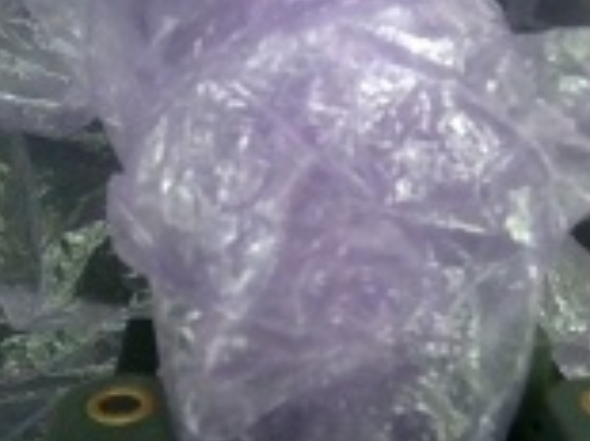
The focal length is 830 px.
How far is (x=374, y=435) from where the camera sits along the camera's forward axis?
0.07 metres

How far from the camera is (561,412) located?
0.248ft

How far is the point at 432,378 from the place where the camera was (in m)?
0.07

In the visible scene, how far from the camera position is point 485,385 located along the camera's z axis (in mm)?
75

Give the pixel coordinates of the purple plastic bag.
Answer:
[333, 210]
